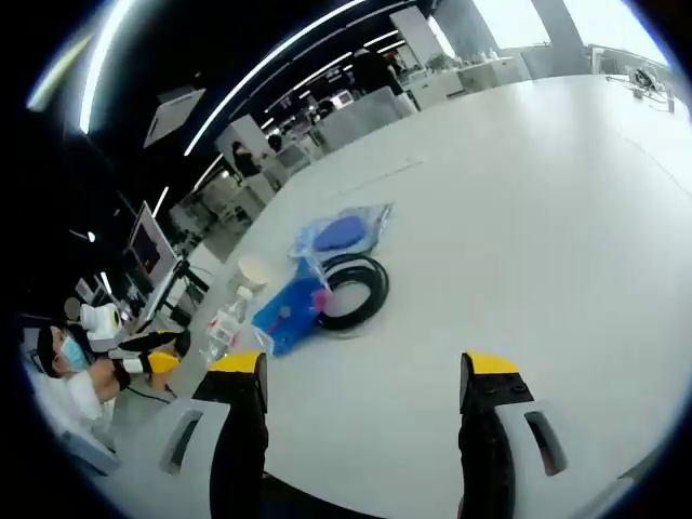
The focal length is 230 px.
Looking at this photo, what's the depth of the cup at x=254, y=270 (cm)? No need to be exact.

43 cm

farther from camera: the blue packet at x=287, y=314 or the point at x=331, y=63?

the point at x=331, y=63

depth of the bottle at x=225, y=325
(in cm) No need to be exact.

34 cm

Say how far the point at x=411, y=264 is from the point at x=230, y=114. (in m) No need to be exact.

5.05 m

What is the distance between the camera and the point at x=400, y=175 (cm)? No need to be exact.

47 cm

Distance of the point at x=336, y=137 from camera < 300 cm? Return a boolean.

true

